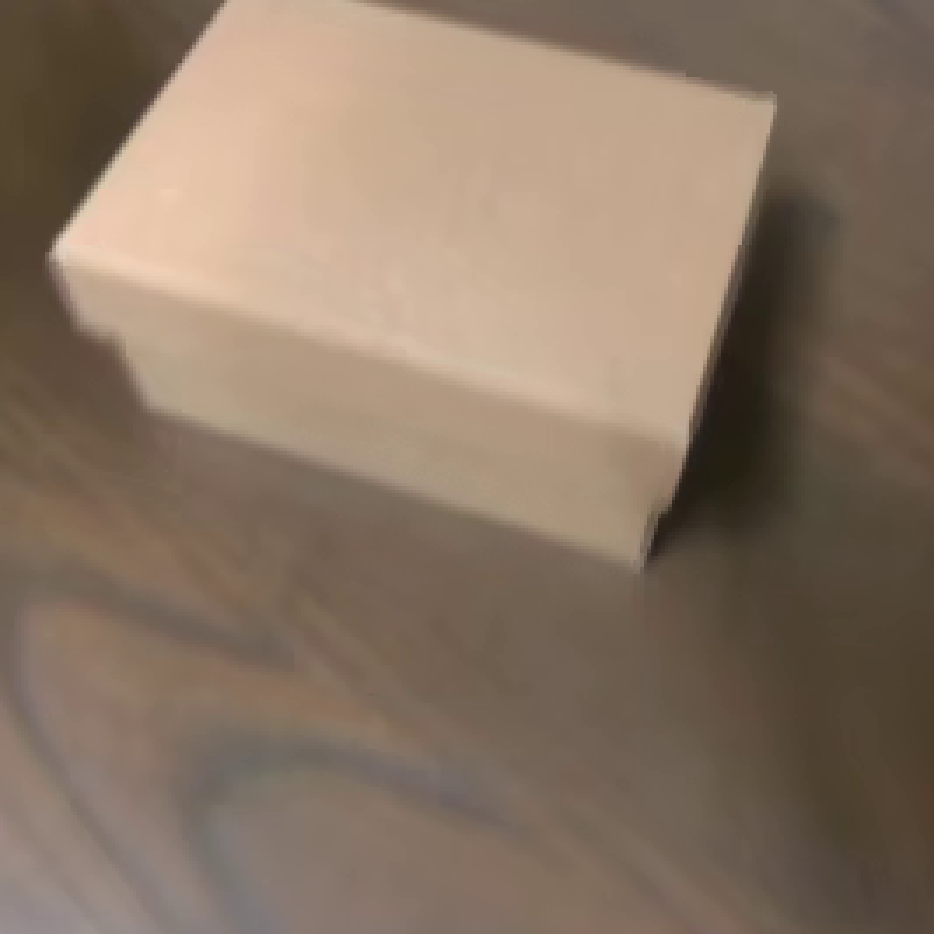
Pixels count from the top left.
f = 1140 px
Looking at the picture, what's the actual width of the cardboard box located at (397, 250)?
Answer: ~19.4 centimetres
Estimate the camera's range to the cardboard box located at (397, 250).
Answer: ~34.1 centimetres
